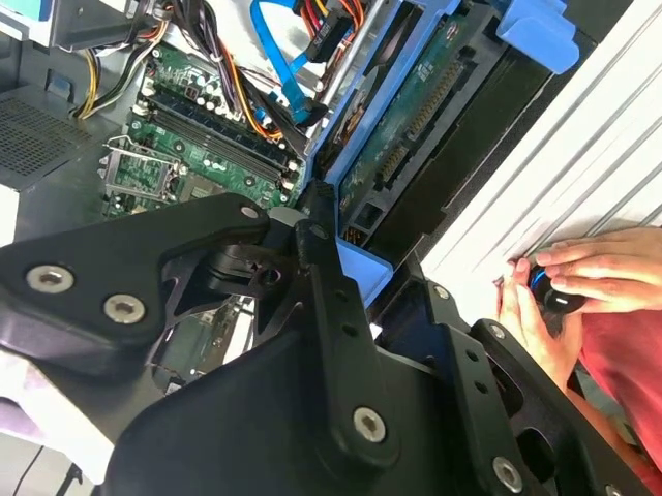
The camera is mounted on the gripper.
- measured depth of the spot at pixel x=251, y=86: 0.323 m
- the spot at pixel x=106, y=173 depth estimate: 0.395 m
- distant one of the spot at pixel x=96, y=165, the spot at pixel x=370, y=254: The spot at pixel x=96, y=165
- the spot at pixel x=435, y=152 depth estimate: 0.118 m
